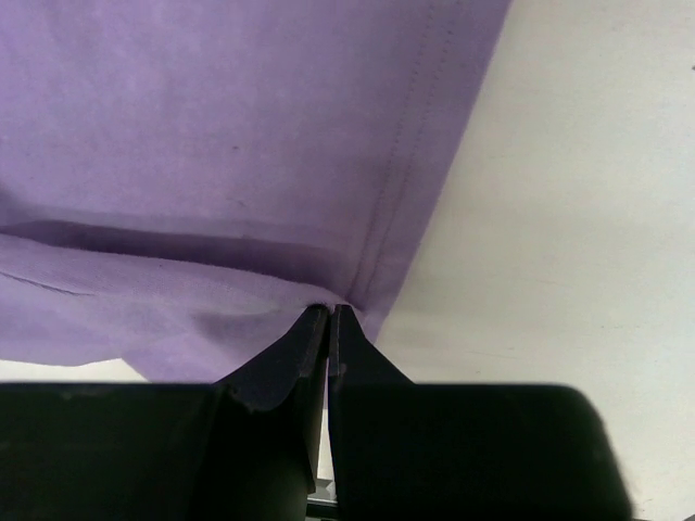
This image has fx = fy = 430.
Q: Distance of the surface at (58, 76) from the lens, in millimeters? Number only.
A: 133
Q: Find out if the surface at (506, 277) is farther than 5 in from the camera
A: Yes
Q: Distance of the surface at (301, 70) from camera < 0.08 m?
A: No
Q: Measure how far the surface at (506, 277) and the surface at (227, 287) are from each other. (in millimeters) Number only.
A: 115
